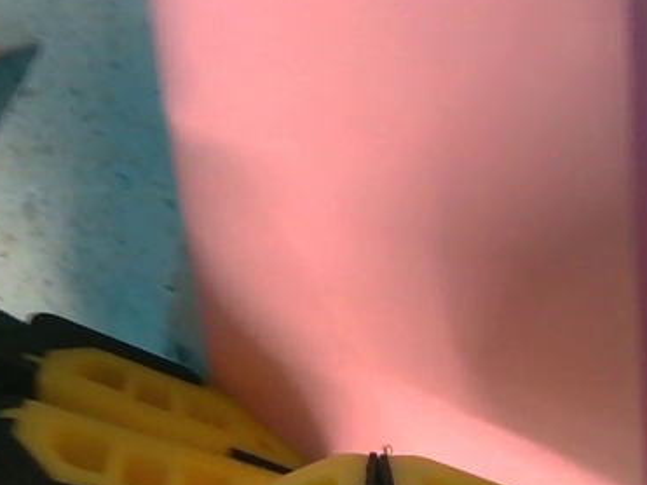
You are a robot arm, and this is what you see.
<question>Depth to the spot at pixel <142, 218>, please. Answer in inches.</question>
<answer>6.8 in</answer>
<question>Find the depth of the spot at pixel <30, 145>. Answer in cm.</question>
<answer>20.1 cm</answer>
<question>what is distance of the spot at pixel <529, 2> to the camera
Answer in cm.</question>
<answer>10.5 cm</answer>
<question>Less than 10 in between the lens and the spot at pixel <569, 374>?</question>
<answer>Yes</answer>
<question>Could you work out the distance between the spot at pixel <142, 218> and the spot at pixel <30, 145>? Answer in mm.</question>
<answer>53 mm</answer>
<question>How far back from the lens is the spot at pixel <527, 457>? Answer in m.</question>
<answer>0.115 m</answer>
